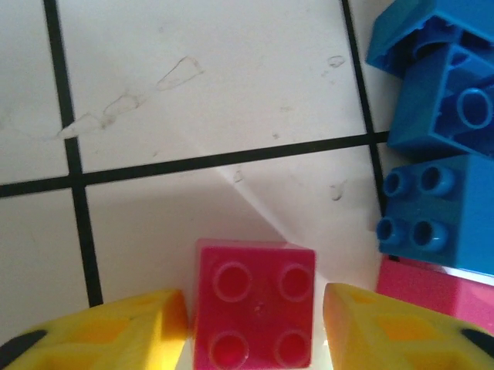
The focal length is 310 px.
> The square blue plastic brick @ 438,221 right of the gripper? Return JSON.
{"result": true}
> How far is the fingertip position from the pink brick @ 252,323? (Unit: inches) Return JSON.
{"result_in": 0.5}
